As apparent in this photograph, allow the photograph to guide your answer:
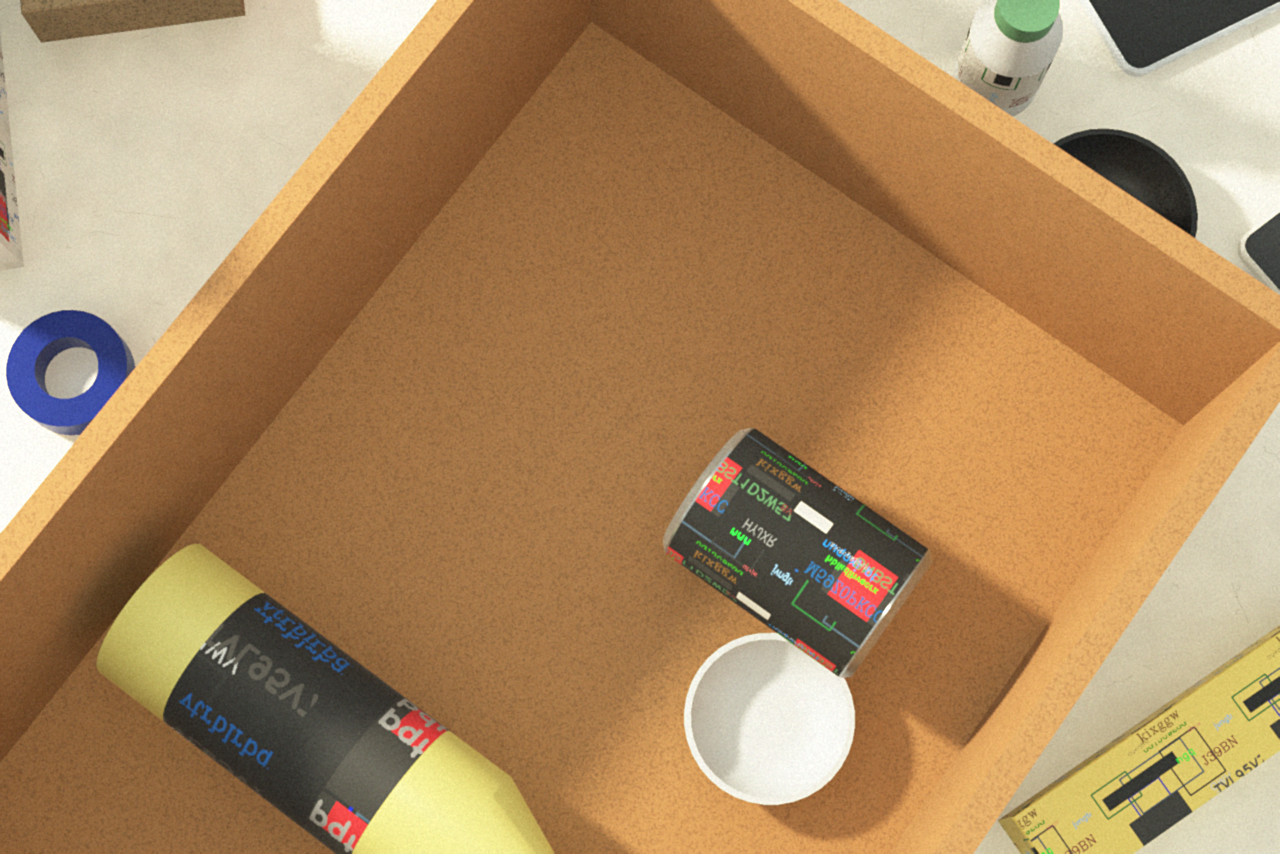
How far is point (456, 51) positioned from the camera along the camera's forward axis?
92.1 centimetres

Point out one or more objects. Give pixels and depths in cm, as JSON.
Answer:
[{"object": "can", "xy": [795, 551], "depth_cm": 92.8}]

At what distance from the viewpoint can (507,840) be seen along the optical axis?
0.914 metres

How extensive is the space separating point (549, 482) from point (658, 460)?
5.6 cm

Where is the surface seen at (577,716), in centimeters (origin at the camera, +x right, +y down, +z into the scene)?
(-3.1, 14.2, 99.1)

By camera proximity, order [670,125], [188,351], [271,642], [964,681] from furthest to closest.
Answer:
[670,125], [964,681], [271,642], [188,351]

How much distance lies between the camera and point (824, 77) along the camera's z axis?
3.099 ft

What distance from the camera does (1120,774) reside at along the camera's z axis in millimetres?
950

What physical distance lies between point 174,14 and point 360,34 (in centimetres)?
9.7

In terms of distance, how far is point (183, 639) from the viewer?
0.923 m

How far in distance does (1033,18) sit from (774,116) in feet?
0.448

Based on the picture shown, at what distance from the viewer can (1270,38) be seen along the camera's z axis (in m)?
1.079

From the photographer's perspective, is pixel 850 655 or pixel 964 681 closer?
pixel 850 655

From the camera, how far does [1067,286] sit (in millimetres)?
970

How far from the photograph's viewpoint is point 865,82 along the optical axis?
920mm

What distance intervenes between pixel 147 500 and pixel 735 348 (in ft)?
0.995

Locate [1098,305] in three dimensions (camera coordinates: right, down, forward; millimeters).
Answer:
(219, -58, 966)

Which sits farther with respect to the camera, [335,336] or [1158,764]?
[335,336]
